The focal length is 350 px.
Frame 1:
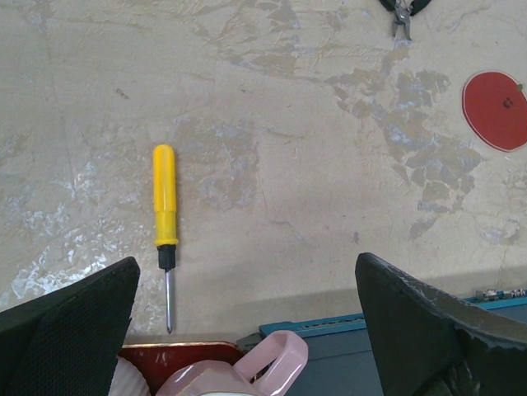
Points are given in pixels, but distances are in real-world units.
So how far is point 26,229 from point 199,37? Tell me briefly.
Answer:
Estimated: 0.218m.
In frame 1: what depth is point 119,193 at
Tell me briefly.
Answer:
Approximately 0.289m.
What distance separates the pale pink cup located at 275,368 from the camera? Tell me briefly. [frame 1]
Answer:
Around 0.194m.
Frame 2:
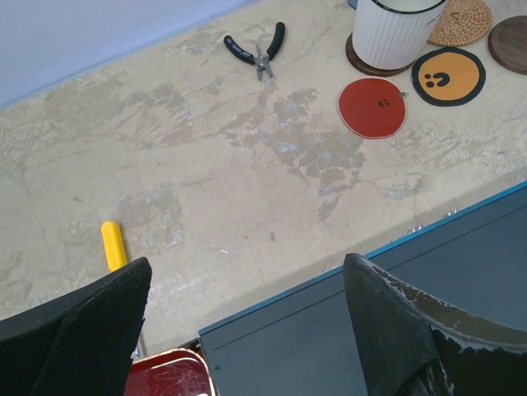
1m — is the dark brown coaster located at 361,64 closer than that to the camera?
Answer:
Yes
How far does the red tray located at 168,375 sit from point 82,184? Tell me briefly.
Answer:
Roughly 0.245m in a straight line.
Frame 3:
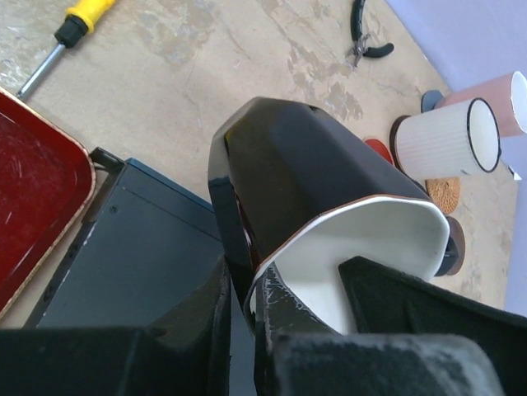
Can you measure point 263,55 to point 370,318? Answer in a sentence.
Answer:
I get 0.281m.
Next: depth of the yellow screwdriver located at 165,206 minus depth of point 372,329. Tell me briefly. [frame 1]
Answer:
0.154m behind.
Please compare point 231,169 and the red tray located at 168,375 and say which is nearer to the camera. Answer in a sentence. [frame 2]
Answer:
The red tray located at 168,375 sits closer.
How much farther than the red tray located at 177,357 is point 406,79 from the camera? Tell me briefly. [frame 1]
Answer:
Something like 0.089m.
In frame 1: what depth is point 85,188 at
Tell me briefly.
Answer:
Maybe 0.285m.
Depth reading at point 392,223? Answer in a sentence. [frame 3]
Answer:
That's 0.141m.
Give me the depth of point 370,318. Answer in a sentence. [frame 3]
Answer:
The camera is 0.153m from point 370,318.
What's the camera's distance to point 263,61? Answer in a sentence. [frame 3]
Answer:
The depth is 0.351m.
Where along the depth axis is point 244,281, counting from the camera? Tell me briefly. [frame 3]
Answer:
0.112m.
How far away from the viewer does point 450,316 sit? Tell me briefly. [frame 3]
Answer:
Looks like 0.129m.
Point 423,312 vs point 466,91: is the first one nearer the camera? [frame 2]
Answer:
Yes
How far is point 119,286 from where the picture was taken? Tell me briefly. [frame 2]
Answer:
Around 0.115m.
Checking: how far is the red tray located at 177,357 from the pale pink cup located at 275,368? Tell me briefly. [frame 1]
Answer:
Roughly 0.100m.
